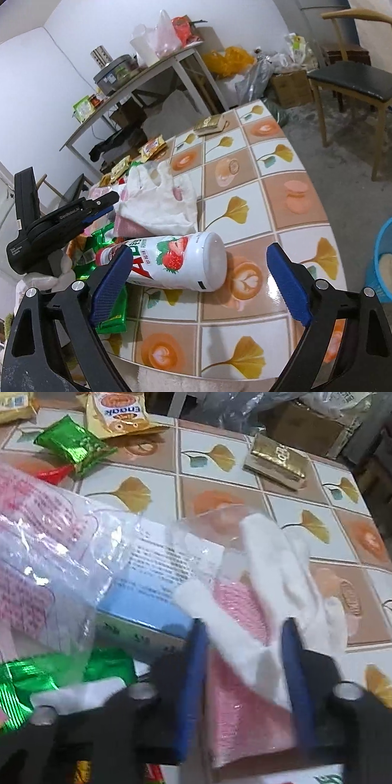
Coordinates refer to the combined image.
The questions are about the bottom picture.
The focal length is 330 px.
the gold packet at (278, 458) real-world length - 3.0 inches
lens-to-white plastic bag at (281, 565) distance - 6.4 inches
the gold packet at (278, 458) to the white plastic bag at (281, 565) straight line - 9.8 inches
